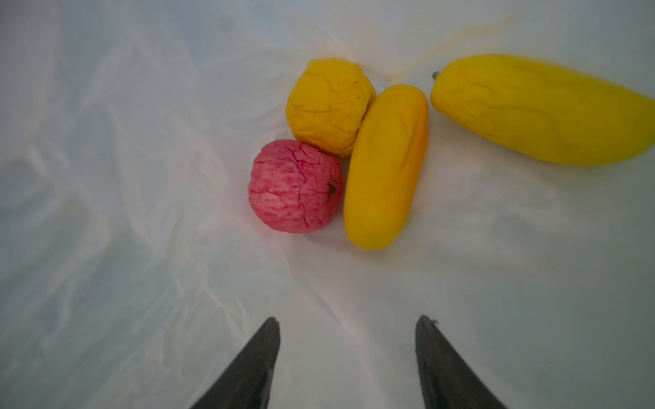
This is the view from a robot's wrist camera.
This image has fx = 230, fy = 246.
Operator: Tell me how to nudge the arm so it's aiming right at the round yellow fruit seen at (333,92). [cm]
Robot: 0.7 to the left, 7.7 up
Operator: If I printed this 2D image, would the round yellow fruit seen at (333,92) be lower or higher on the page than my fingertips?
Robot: higher
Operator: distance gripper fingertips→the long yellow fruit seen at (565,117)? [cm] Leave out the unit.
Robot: 15.9
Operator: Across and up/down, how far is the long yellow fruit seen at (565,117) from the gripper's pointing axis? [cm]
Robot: 12.4 to the right, 6.8 up
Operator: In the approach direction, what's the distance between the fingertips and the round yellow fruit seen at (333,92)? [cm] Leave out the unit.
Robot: 12.6
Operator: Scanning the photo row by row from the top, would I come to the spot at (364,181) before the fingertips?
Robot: yes
